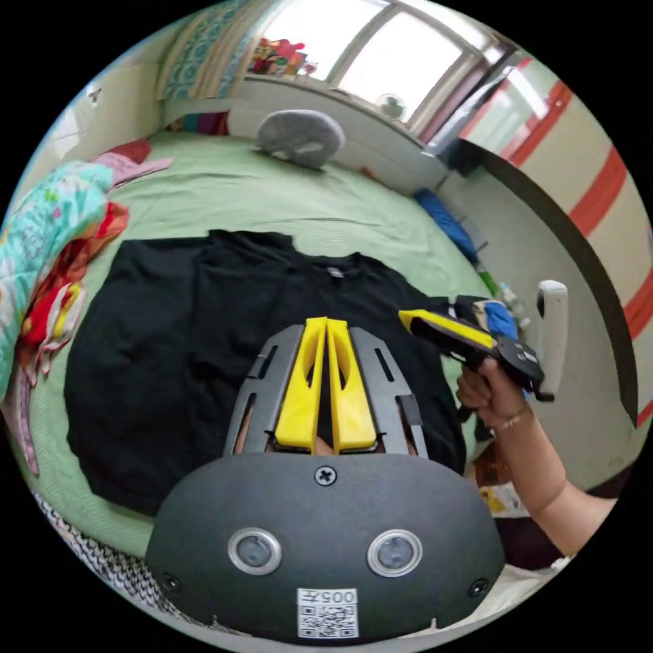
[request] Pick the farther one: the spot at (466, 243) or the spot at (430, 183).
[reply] The spot at (430, 183).
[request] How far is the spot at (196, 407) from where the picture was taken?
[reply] 0.190 metres.
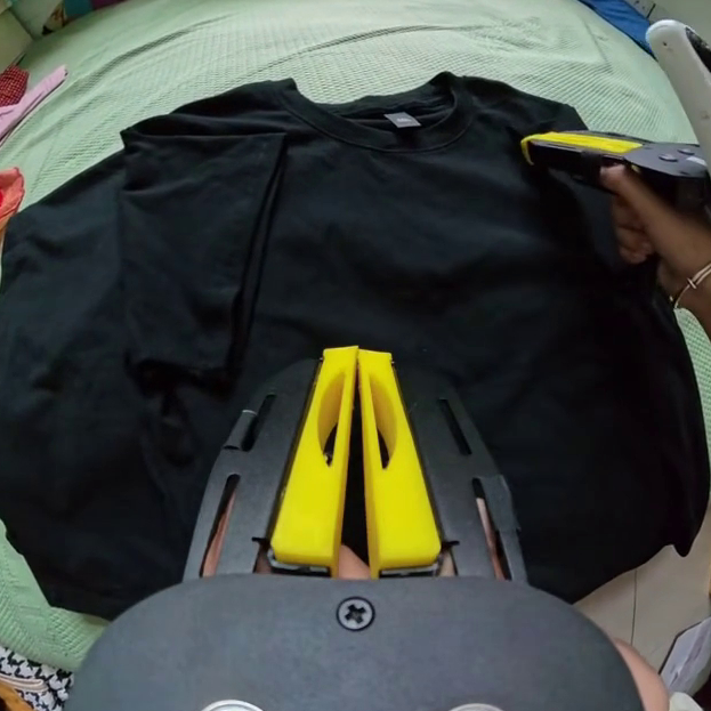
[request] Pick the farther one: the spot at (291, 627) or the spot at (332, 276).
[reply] The spot at (332, 276).
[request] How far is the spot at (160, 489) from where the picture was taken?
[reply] 0.195 metres.
